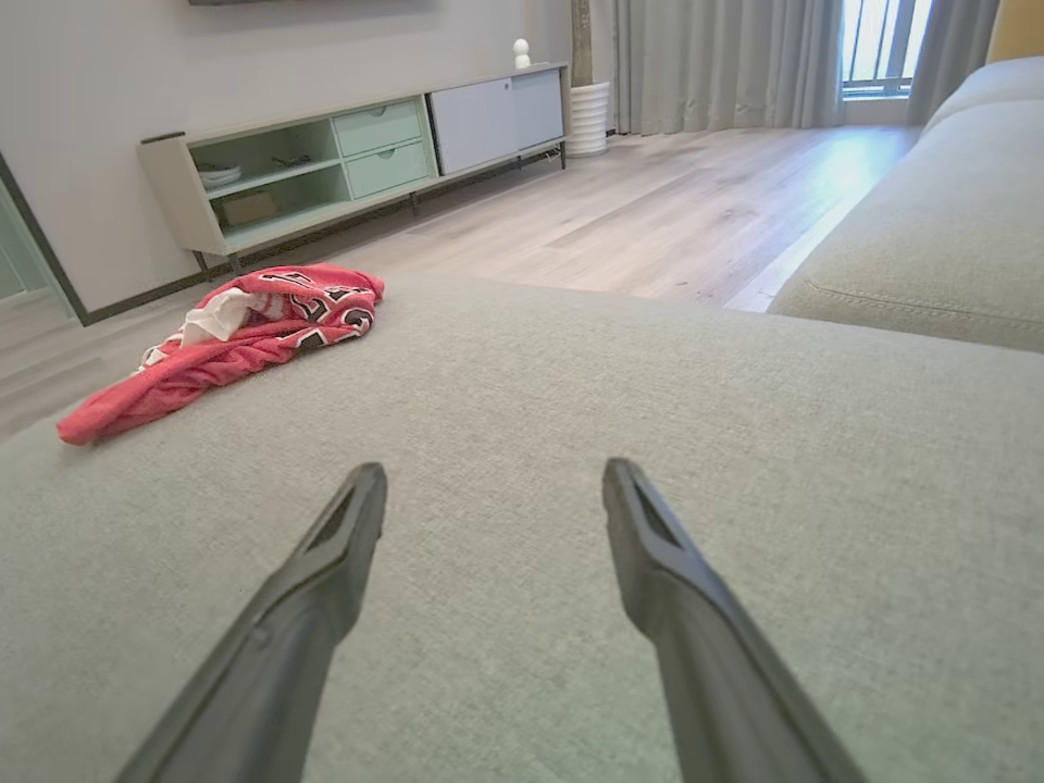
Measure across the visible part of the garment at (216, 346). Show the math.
Actual span: about 6.1 cm
Edges: (199, 304), (231, 383)
Span in the image = sqrt((231 - 199)^2 + (383 - 304)^2) = 85 px
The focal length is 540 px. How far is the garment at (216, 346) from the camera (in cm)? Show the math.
Depth = focal length * actual span / span in the image = 540 * 6.1 / 85 = 38.8 cm
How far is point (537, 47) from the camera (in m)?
2.981
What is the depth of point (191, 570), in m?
0.244
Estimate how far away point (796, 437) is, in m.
0.231
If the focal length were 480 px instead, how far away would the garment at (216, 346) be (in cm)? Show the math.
Depth = focal length * actual span / span in the image = 480 * 6.1 / 85 = 34.4 cm
